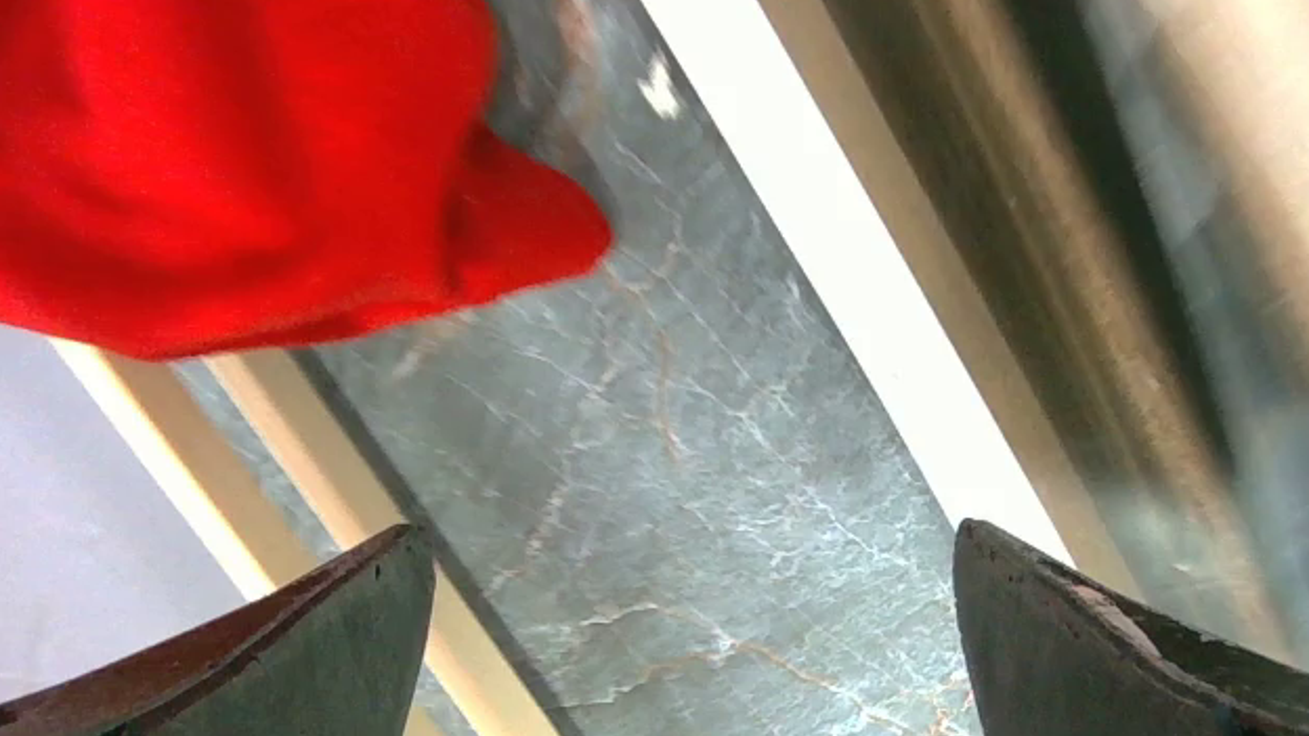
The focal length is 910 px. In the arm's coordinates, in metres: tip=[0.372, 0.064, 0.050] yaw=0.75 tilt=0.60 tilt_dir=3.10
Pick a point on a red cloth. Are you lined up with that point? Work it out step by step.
Red cloth: pixel (152, 154)
Going straight down, the gripper lands at: (782, 427)
Error right in the picture ≈ -0.087 m
Error up in the picture ≈ 0.058 m
Picture right, in the arm's axes = (cos(yaw), sin(yaw)) = (cos(0.75), sin(0.75)) = (0.732, 0.682)
Picture up, in the arm's axes = (-sin(yaw), cos(yaw)) = (-0.682, 0.732)
Move = error right * picture right + error up * picture up = -0.087 * (0.732, 0.682) + 0.058 * (-0.682, 0.732) = (-0.103, -0.017) m
New position = tip + move = (0.372, 0.064) + (-0.103, -0.017) = (0.269, 0.047) m
Distance to move = sqrt((-0.103)^2 + (-0.017)^2) = 0.104 m
Lined up (within 0.02 m)? 0.104 >= 0.02, so no
